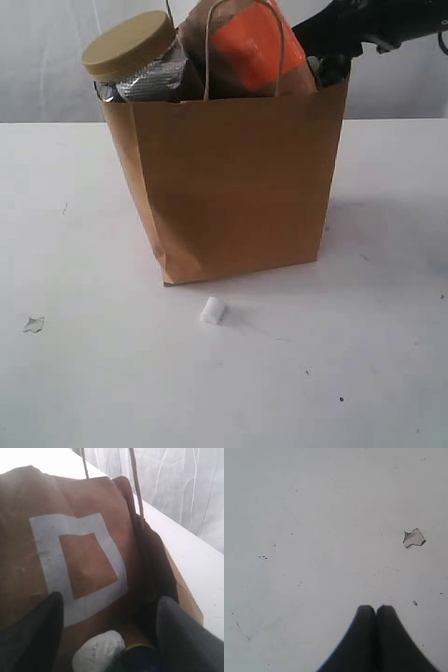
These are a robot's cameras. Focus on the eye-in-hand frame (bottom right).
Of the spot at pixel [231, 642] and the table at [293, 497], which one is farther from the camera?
The table at [293, 497] is the more distant one.
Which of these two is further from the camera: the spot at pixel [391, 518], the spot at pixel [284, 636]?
My answer is the spot at pixel [391, 518].
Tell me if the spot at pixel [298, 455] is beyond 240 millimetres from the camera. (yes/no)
Yes.
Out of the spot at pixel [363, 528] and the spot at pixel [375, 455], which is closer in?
That would be the spot at pixel [363, 528].
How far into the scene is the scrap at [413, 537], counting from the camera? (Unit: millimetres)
That's 299 millimetres.
